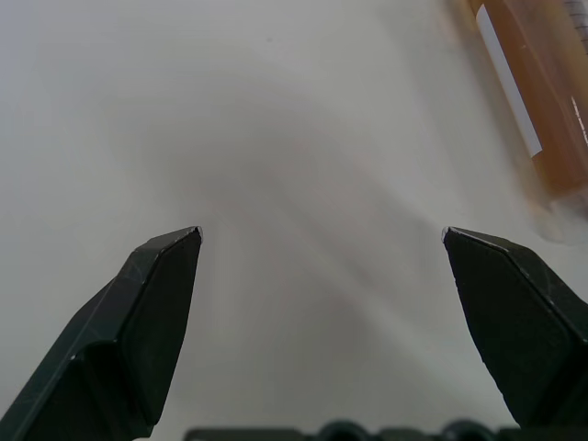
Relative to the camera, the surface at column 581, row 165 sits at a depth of 0.113 meters.
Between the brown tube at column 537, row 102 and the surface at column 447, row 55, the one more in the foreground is the brown tube at column 537, row 102.
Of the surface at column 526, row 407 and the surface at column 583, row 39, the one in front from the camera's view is the surface at column 526, row 407.
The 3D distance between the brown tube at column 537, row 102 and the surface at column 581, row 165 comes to 0.027 meters.
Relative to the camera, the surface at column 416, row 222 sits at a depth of 0.129 meters.
